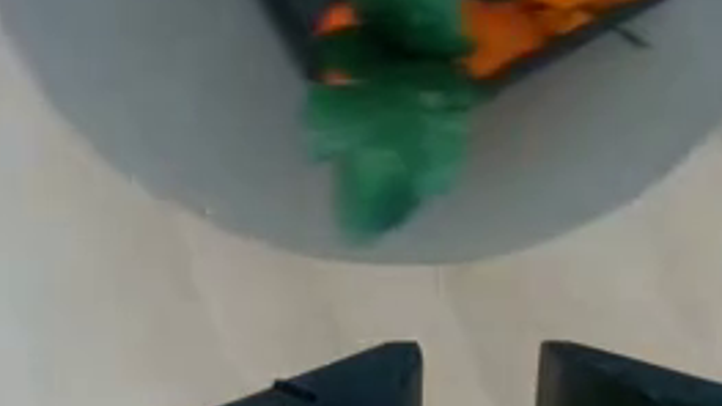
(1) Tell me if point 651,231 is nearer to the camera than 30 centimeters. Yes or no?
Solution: no
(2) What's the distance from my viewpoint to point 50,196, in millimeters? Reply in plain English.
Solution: From the viewpoint of this photo, point 50,196 is 378 millimeters away.
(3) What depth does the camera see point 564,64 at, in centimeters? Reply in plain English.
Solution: From where the picture was taken, point 564,64 is about 40.0 centimeters away.
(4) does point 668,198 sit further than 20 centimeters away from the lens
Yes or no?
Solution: yes
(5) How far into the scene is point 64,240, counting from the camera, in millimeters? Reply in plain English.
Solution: Along the camera's viewing axis, point 64,240 is 374 millimeters out.
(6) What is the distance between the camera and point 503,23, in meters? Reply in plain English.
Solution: Point 503,23 lies at roughly 0.313 meters from the camera.
